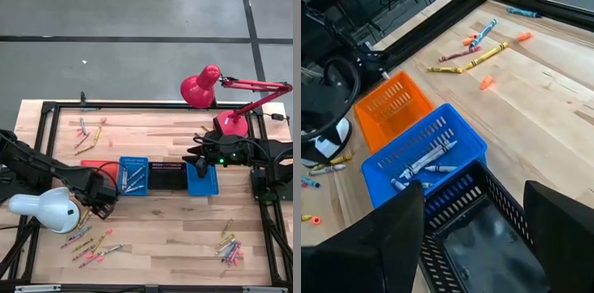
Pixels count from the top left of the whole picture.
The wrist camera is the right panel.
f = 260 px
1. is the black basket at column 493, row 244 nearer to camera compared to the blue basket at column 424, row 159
yes
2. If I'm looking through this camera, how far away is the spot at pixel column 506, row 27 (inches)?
20.9
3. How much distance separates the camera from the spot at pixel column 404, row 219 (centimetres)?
7.3
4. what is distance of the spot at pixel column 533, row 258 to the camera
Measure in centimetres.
26.6
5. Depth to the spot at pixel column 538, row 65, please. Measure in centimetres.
42.9
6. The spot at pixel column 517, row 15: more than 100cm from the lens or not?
no
